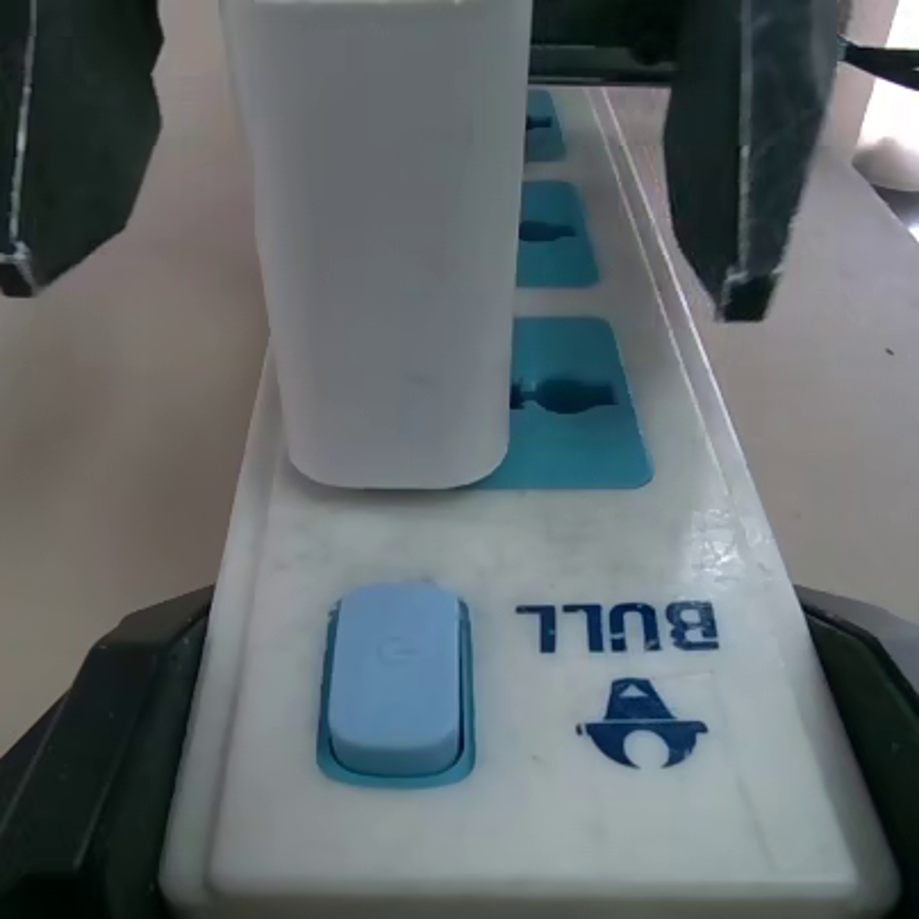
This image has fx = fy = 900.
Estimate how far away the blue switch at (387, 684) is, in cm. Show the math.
Real size ≈ 1.3 cm
Edge pixels: (324, 684), (472, 684)
Size in the image = 472 - 324 = 148 px
Depth = focal length · real size / size in the image = 900 · 1.3 / 148 = 7.9 cm
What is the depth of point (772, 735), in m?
0.074
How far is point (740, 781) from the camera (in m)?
0.072
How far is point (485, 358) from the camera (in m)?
0.087
